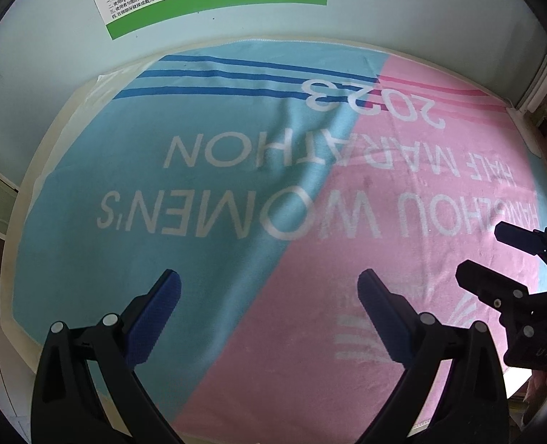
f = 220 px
Prompt: Depth comparison between the point at x=339, y=300 and the point at x=132, y=48: which is farther?
Response: the point at x=132, y=48

Prompt: distance from camera to the point at x=78, y=197 in centimeters?
Response: 21.1cm

Prompt: Say how far the point at x=406, y=195 is from the point at x=118, y=182. Measure in centimeters.
Response: 32.1cm

Prompt: how far away is the point at x=132, y=48 from the point at x=363, y=284
Measure in centimeters.
Response: 62.2cm

